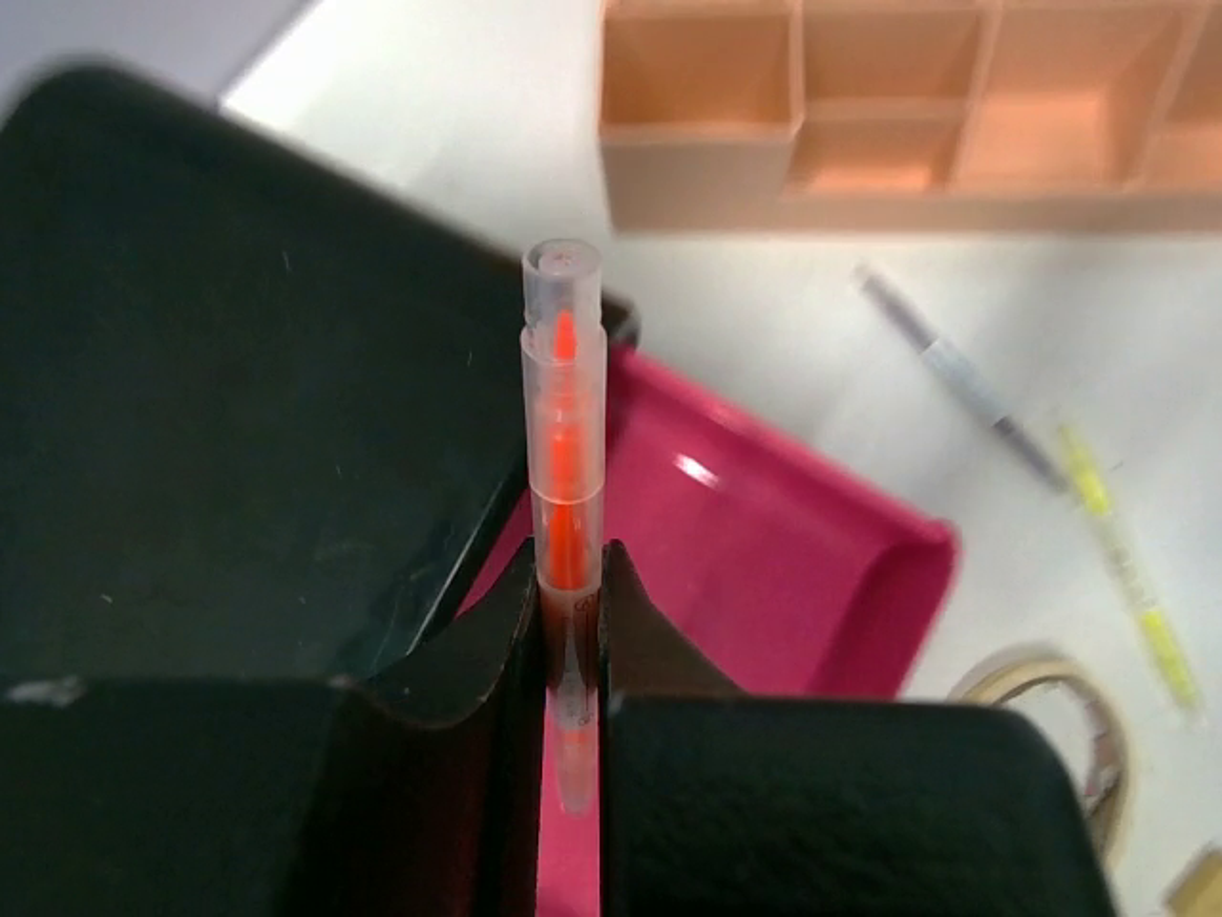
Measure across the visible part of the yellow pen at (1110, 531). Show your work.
Actual span ≈ 13.8 cm
Endpoints: (1062, 427), (1192, 710)
Apparent span = √((1192 − 1062)² + (710 − 427)²) = 311 px
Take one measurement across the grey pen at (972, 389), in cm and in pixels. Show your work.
Actual span ≈ 14.3 cm
Endpoints: (856, 273), (1066, 483)
Apparent span = √((1066 − 856)² + (483 − 273)²) = 297 px
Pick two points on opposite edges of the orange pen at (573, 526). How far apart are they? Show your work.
Actual span ≈ 1.0 cm
Endpoints: (535, 526), (602, 526)
Apparent span = 602 − 535 = 67 px
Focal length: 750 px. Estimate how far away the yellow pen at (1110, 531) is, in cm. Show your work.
Depth = focal length × actual span / apparent span = 750 × 13.8 / 311 = 33.3 cm
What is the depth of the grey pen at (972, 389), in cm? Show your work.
Depth = focal length × actual span / apparent span = 750 × 14.3 / 297 = 36.1 cm
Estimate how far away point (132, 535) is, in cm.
18.9
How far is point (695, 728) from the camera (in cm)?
3.3
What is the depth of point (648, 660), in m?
0.09
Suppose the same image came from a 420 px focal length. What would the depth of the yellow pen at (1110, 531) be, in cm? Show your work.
Depth = focal length × actual span / apparent span = 420 × 13.8 / 311 = 18.6 cm
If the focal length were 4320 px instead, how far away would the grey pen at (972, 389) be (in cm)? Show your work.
Depth = focal length × actual span / apparent span = 4320 × 14.3 / 297 = 208.0 cm
